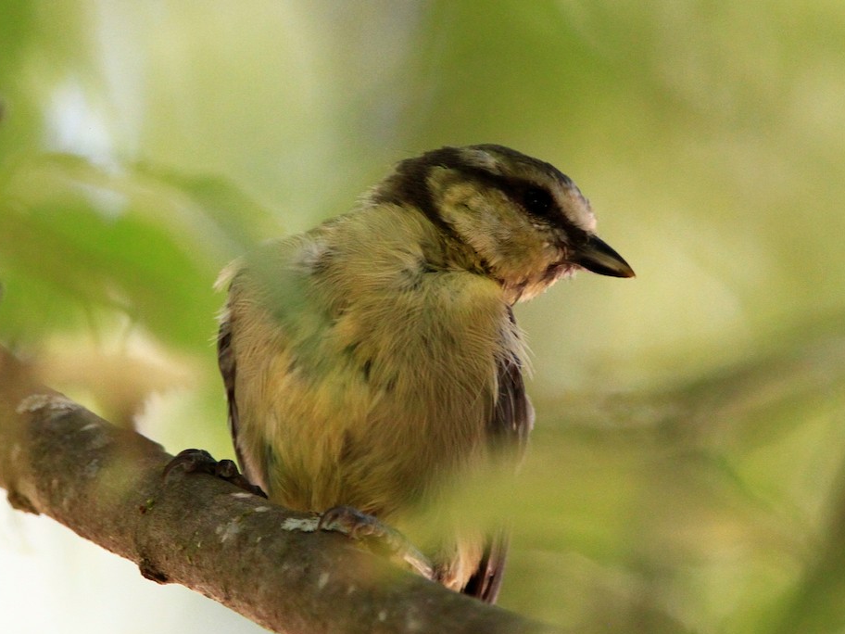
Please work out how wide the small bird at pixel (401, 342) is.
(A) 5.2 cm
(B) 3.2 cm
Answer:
A
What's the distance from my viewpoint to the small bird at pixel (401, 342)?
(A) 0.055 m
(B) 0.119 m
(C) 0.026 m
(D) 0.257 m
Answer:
D
